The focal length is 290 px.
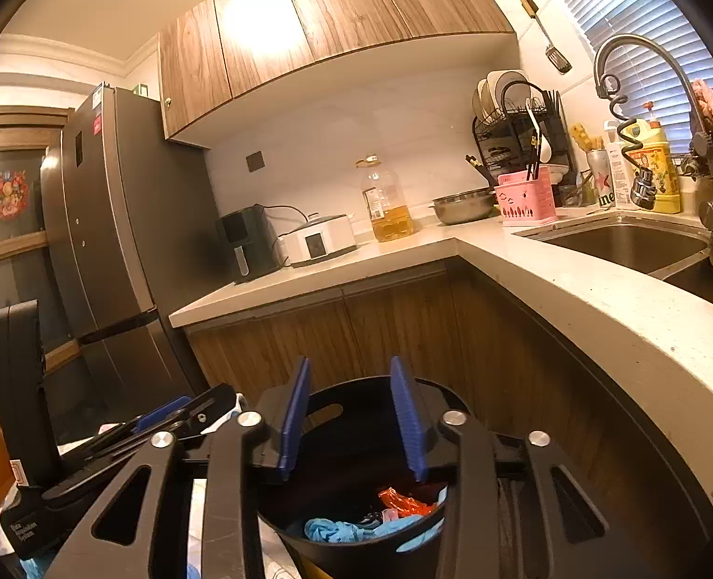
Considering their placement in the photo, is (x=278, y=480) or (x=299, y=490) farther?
(x=299, y=490)

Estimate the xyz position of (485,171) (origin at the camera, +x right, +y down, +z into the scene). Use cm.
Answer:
(35.9, -32.7, 70.1)

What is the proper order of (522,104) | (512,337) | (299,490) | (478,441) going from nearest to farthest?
(478,441)
(299,490)
(512,337)
(522,104)

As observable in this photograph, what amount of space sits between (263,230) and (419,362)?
837mm

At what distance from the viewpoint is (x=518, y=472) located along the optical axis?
0.06 metres

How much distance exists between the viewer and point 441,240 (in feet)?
2.38

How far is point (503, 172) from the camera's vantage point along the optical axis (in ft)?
3.57

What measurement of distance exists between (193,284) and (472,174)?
1319 mm

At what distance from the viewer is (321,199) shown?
4.238ft

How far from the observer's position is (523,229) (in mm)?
576

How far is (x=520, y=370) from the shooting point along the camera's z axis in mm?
454

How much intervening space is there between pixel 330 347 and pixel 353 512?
0.54 metres

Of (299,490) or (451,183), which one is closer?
(299,490)

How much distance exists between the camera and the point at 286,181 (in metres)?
1.29

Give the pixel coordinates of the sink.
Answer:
[632, 244]

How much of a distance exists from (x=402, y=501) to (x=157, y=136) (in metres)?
1.48

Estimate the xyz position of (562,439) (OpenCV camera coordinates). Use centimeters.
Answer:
(28.4, 20.3, 28.2)

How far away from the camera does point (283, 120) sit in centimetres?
121.8
